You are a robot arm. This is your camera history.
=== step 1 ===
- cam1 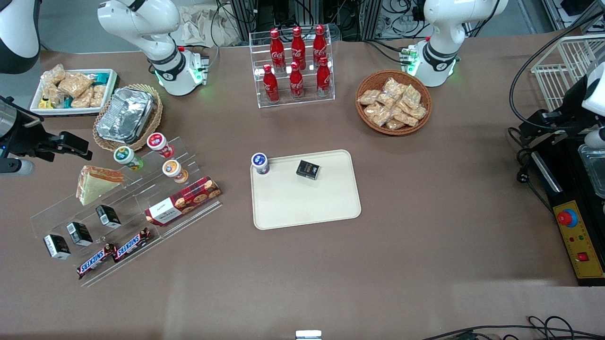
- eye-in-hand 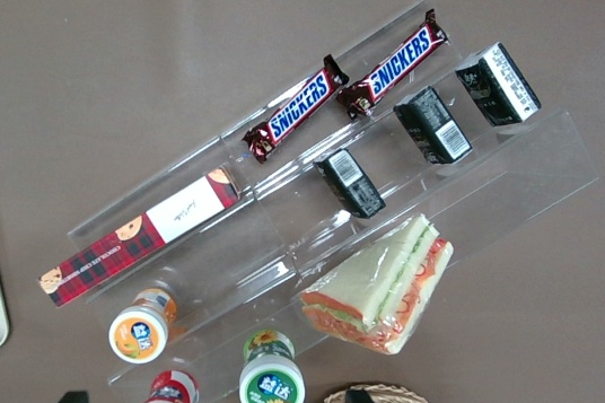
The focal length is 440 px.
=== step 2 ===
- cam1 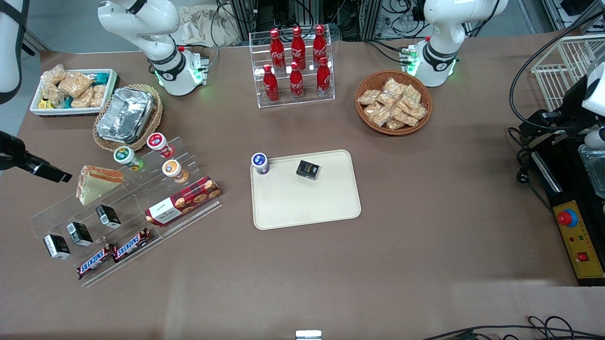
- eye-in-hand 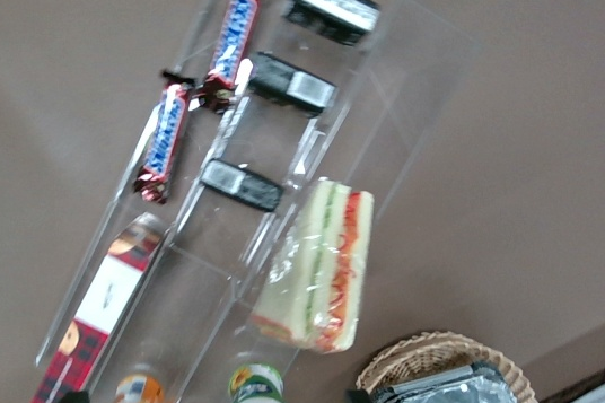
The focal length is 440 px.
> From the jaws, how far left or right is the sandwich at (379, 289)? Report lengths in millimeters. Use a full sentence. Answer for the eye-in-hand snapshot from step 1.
Centering the tool tip on the sandwich at (379, 289) calls for a sideways translation of 110mm right.
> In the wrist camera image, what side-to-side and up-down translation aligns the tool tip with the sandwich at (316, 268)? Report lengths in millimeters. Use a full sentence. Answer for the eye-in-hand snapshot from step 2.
To line the gripper up with the sandwich at (316, 268), it should move 58mm right and 15mm up.
